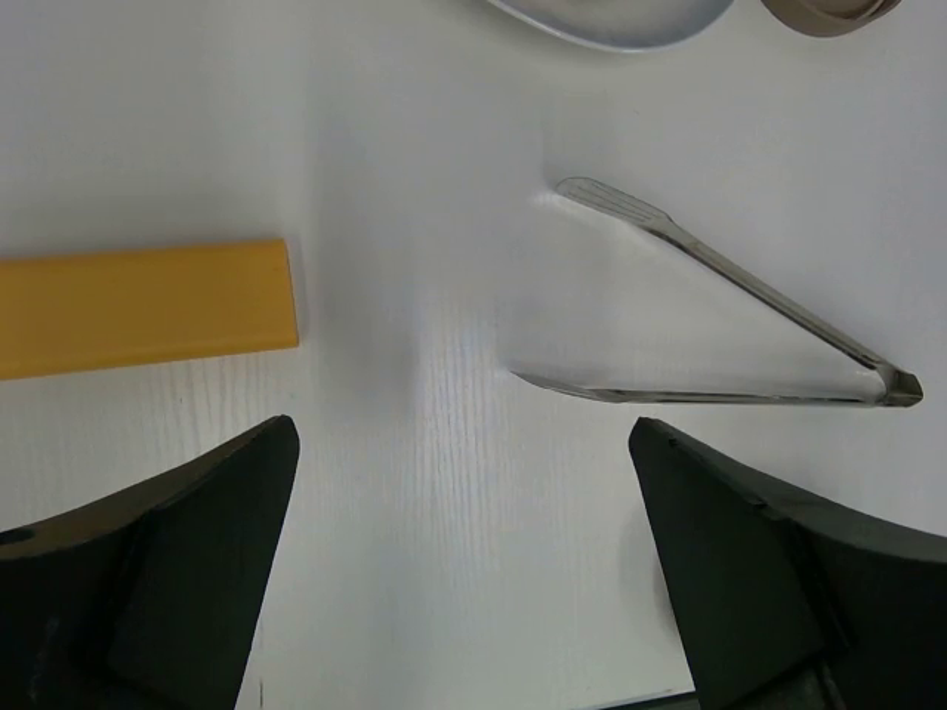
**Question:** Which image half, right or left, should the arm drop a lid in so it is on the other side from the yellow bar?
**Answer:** Right

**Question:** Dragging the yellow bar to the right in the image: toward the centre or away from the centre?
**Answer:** Toward the centre

